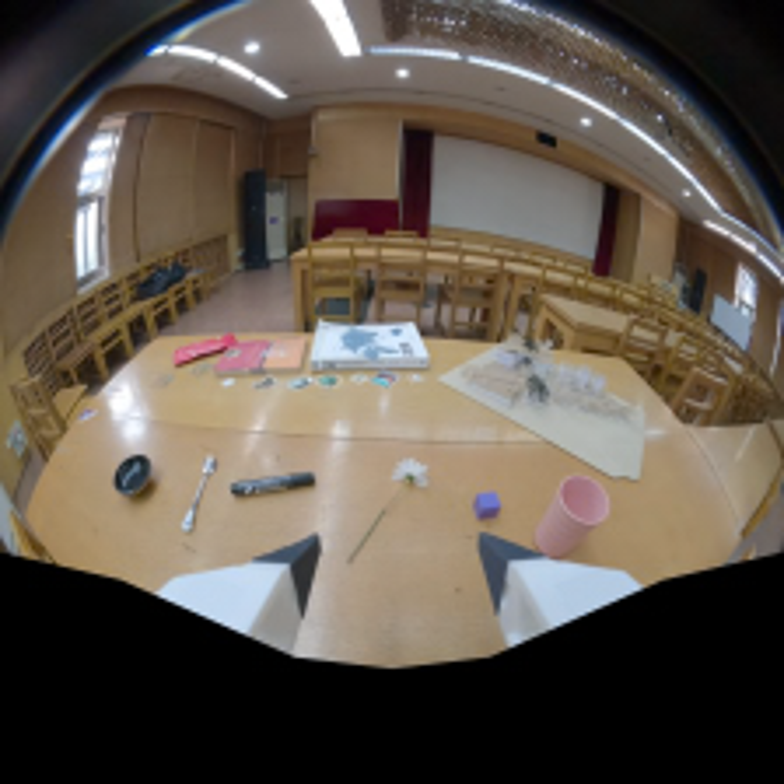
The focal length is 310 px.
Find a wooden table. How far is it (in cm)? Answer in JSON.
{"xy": [351, 421], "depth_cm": 57.0}
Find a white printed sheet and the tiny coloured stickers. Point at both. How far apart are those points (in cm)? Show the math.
White printed sheet: pixel (372, 344), depth ≈ 77.5 cm
Tiny coloured stickers: pixel (334, 379), depth ≈ 68.7 cm
Difference in the image plane ≈ 12.5 cm
Depth difference = 77.5 - 68.7 = 8.8 cm
Straight-line distance = sqrt(difference in the image plane^2 + depth difference^2) = sqrt(12.5^2 + 8.8^2) = 15.3 cm
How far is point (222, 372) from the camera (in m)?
0.672
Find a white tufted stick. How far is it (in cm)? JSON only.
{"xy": [407, 477], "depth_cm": 46.2}
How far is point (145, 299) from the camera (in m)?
2.516
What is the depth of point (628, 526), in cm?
36.5
